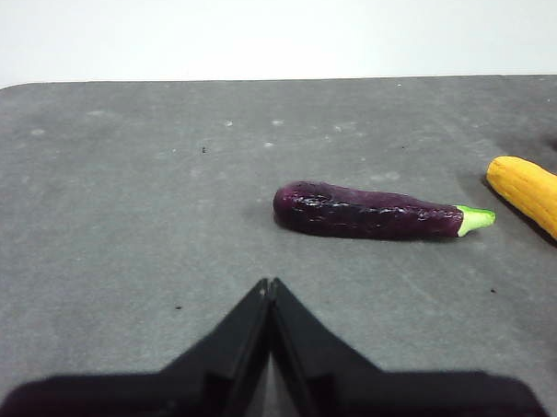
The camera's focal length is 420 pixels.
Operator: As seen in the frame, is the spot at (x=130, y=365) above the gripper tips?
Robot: No.
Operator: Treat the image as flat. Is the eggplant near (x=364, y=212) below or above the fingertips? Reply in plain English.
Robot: In the image, the eggplant near (x=364, y=212) is above the fingertips.
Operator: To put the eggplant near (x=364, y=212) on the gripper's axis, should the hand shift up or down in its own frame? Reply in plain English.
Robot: In the gripper's own frame, the vertical direction toward the eggplant near (x=364, y=212) is down.
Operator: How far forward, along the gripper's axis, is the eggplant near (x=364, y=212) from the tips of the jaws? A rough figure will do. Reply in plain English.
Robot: The along-axis distance from the fingertips to the eggplant near (x=364, y=212) works out to 8 inches.
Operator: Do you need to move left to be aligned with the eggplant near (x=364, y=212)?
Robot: No
